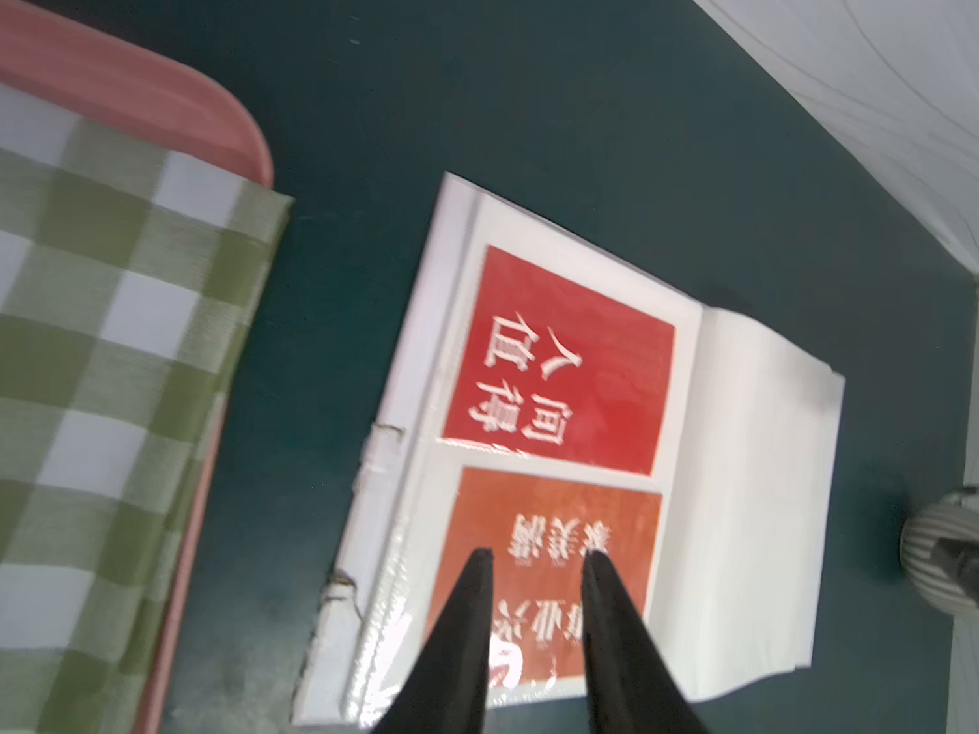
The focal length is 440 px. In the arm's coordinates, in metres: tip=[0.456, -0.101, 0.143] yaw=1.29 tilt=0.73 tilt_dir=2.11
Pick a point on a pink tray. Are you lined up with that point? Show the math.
Pink tray: pixel (123, 90)
Where the gripper would land if it went straight down: (403, 464)
Error right in the picture ≈ -0.098 m
Error up in the picture ≈ 0.135 m
Picture right, in the arm's axes = (cos(yaw), sin(yaw)) = (cos(1.29), sin(1.29)) = (0.277, 0.961)
Picture up, in the arm's axes = (-sin(yaw), cos(yaw)) = (-0.961, 0.277)
Move = error right * picture right + error up * picture up = -0.098 * (0.277, 0.961) + 0.135 * (-0.961, 0.277) = (-0.157, -0.057) m
Target = tip + move = (0.456, -0.101) + (-0.157, -0.057) = (0.299, -0.158) m
Distance to move = sqrt((-0.157)^2 + (-0.057)^2) = 0.167 m
Lined up (within 0.02 m)? 0.167 >= 0.02, so no
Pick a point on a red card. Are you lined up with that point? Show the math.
Red card: pixel (565, 365)
Where the gripper would land if it went straight down: (403, 464)
Error right in the picture ≈ 0.087 m
Error up in the picture ≈ 0.041 m
Picture right, in the arm's axes = (cos(yaw), sin(yaw)) = (cos(1.29), sin(1.29)) = (0.277, 0.961)
Picture up, in the arm's axes = (-sin(yaw), cos(yaw)) = (-0.961, 0.277)
Move = error right * picture right + error up * picture up = 0.087 * (0.277, 0.961) + 0.041 * (-0.961, 0.277) = (-0.015, 0.095) m
Target = tip + move = (0.456, -0.101) + (-0.015, 0.095) = (0.441, -0.006) m
Distance to move = sqrt((-0.015)^2 + 0.095^2) = 0.096 m
Lined up (within 0.02 m)? 0.096 >= 0.02, so no
